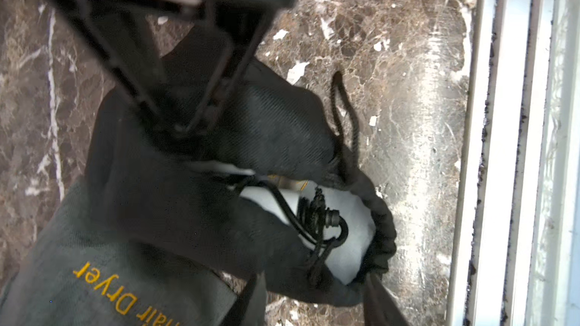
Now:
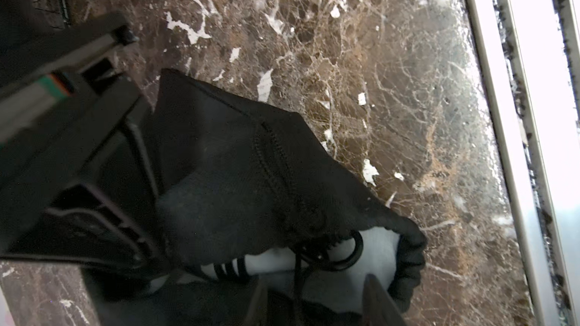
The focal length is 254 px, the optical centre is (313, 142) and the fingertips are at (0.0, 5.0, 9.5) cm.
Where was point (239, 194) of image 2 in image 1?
[299, 123]
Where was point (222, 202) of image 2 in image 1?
[285, 121]
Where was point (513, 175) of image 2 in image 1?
[461, 227]
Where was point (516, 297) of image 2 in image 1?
out of view
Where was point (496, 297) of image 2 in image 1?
[419, 323]
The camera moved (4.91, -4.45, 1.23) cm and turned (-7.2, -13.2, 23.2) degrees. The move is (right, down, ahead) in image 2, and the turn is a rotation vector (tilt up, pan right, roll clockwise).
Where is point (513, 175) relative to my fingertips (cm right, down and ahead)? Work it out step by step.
In image 1: (461, 227)
Lens distortion: small, but non-square pixels can throw off triangulation
Depth by eye ≈ 17.6 cm
Right of the camera ≈ 14.0 cm
Down from the camera ≈ 2.1 cm
From the fingertips = (right, down, depth) - fingertips = (14.0, 2.1, 17.6) - (0.0, 5.0, 9.5) = (14.0, -2.9, 8.1) cm
Between the fingers? no
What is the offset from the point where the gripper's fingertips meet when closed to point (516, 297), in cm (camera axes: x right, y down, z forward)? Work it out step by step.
In image 1: out of view, so can't triangulate
Depth by eye ≈ 18.7 cm
Right of the camera ≈ 15.1 cm
Down from the camera ≈ 10.7 cm
From the fingertips = (right, down, depth) - fingertips = (15.1, 10.7, 18.7) - (0.0, 5.0, 9.5) = (15.1, 5.7, 9.2) cm
Between the fingers? no
